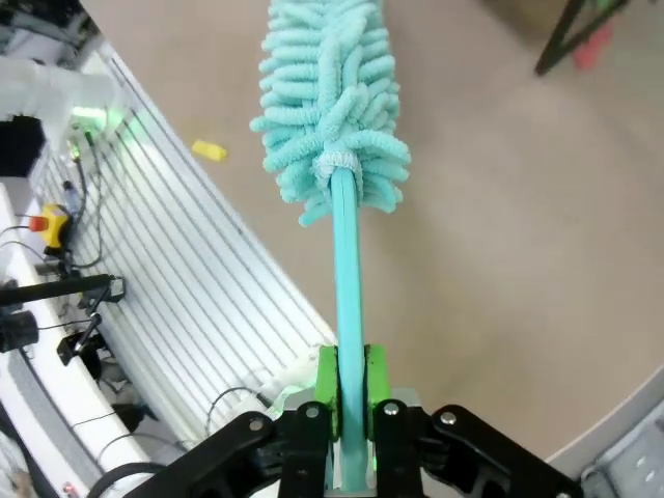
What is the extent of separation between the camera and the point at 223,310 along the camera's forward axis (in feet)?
2.03

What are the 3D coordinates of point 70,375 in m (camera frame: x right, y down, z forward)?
(-0.549, 0.248, 0.627)

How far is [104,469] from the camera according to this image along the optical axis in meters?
0.63

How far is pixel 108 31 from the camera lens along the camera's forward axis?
0.49 m

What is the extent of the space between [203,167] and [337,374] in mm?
388

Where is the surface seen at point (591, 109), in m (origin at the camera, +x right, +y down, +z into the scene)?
(0.282, -0.160, 0.314)

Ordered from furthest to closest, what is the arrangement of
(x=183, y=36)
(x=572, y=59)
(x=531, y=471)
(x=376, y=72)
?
(x=183, y=36)
(x=572, y=59)
(x=376, y=72)
(x=531, y=471)

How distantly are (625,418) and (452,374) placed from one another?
4.087 feet

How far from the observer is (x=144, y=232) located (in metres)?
0.66

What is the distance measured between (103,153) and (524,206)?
769 millimetres

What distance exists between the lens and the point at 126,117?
2.134ft

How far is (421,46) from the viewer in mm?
360

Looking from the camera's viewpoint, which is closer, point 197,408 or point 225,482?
point 225,482

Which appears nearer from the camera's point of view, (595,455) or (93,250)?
(93,250)

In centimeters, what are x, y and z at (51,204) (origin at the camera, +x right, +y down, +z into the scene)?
(-65.1, -12.2, 69.6)

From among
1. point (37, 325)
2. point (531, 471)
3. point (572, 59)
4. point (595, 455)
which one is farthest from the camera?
point (595, 455)

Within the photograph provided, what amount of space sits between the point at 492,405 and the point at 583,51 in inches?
16.39

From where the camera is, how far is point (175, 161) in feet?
2.04

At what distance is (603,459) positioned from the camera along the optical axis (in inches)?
38.10

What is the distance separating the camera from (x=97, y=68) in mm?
649

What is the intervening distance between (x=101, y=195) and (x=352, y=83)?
732mm

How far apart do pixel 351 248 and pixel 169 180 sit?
1.937ft

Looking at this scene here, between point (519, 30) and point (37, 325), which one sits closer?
point (519, 30)
